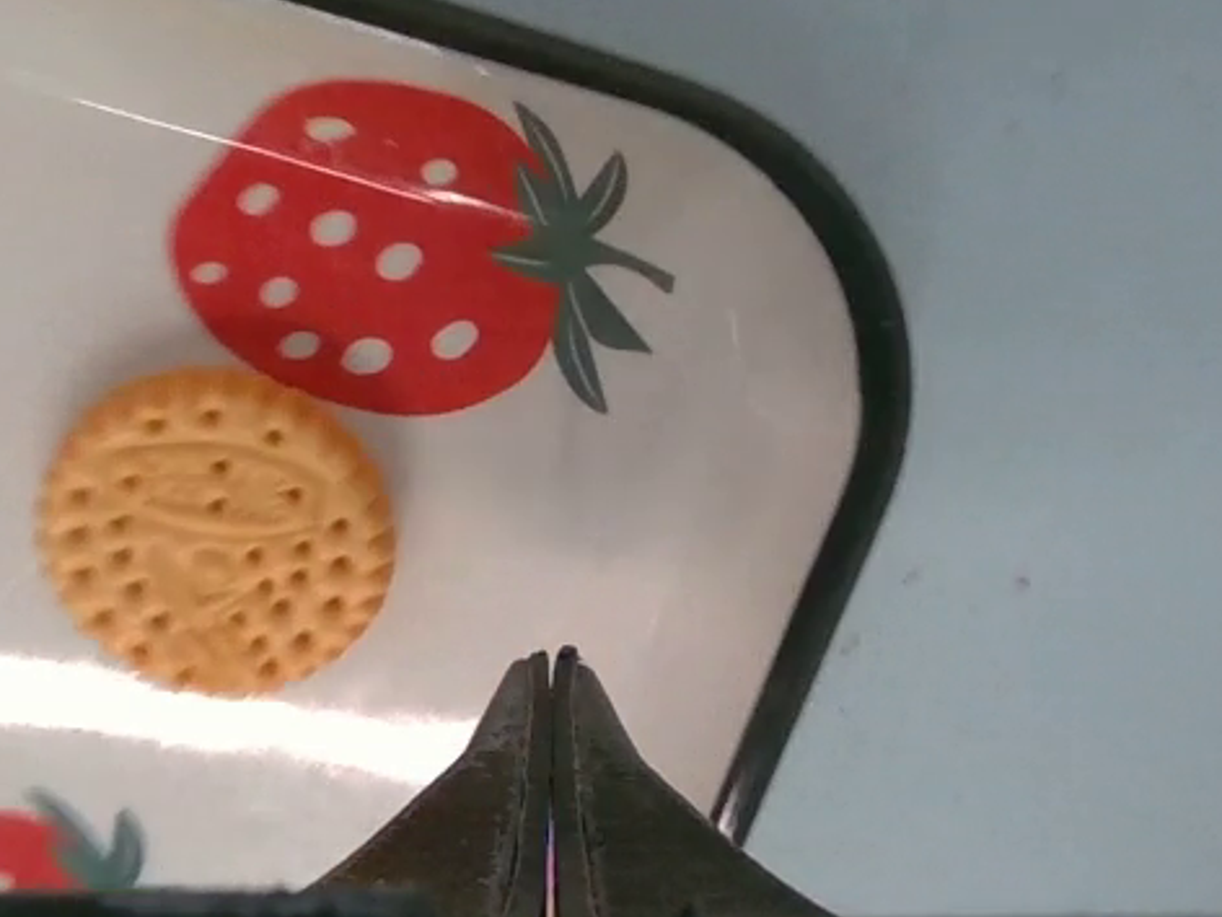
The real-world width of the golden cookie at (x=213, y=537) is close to 4.7 centimeters.
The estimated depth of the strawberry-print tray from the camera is 14.2 centimeters.
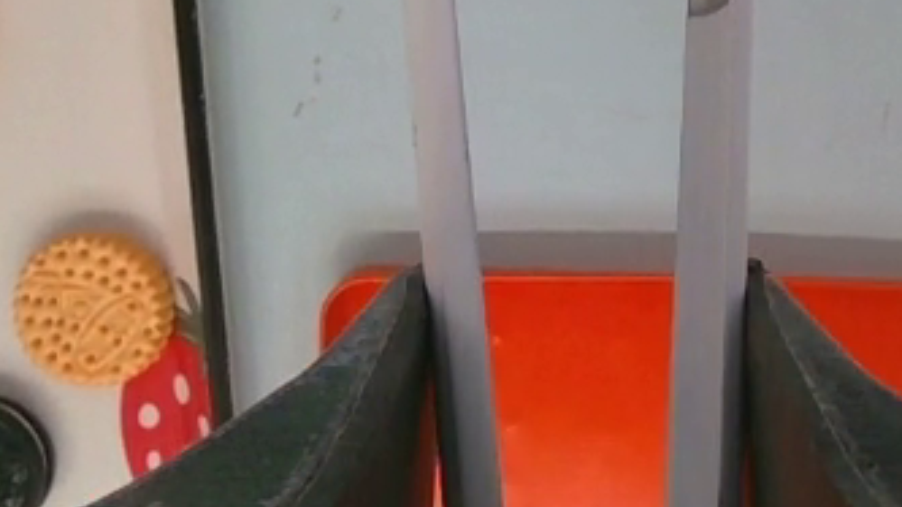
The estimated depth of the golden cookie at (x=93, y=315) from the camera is 35.6 centimeters.
